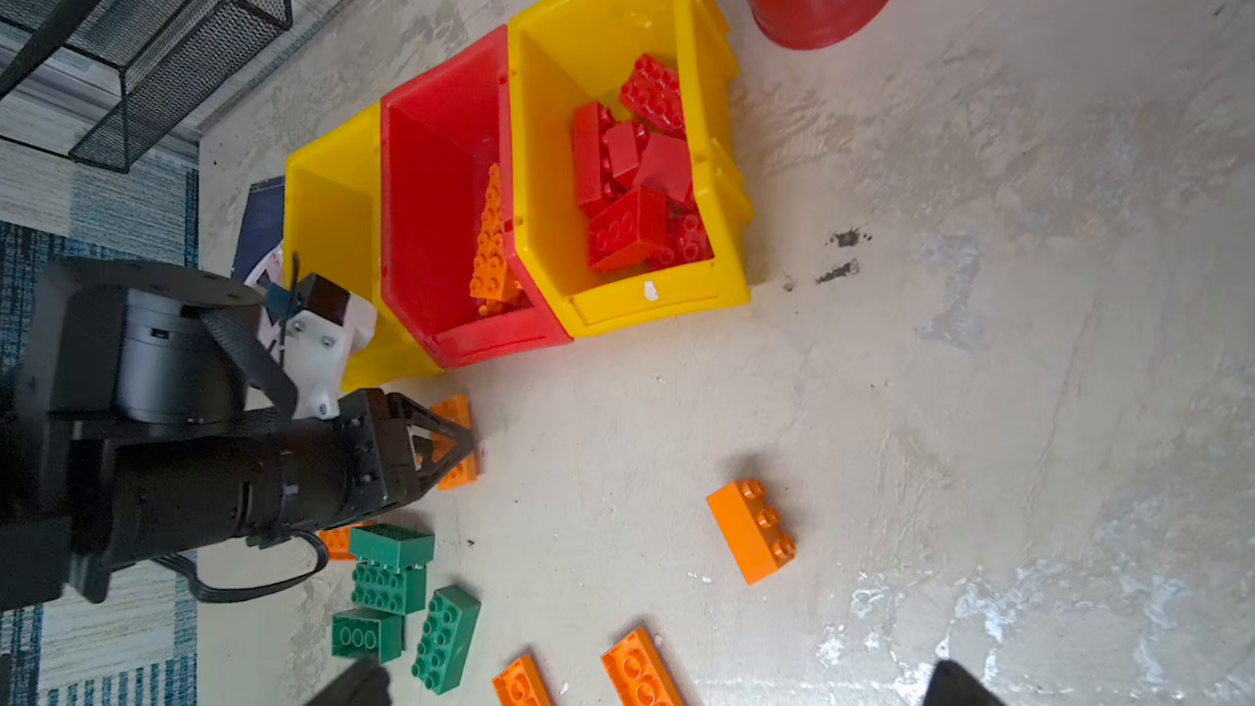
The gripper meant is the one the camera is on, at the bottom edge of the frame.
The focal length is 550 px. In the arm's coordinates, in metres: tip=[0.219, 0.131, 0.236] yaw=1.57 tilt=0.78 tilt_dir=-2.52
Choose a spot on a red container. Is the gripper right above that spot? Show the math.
Red container: at (478, 335)
Spot straight below the gripper: (863, 551)
Offset right in the image ≈ -0.237 m
Offset up in the image ≈ 0.127 m
Image right, in the arm's axes = (cos(yaw), sin(yaw)) = (cos(1.57), sin(1.57)) = (0.001, 1.000)
Image up, in the arm's axes = (-sin(yaw), cos(yaw)) = (-1.000, 0.001)
Move = offset right × image right + offset up × image up = -0.237 × (0.001, 1.000) + 0.127 × (-1.000, 0.001) = (-0.127, -0.237) m
Target = tip + move = (0.219, 0.131) + (-0.127, -0.237) = (0.092, -0.106) m
Distance to move = √((-0.127)² + (-0.237)²) = 0.269 m
Lined up (within 0.02 m)? 0.269 ≥ 0.02, so no
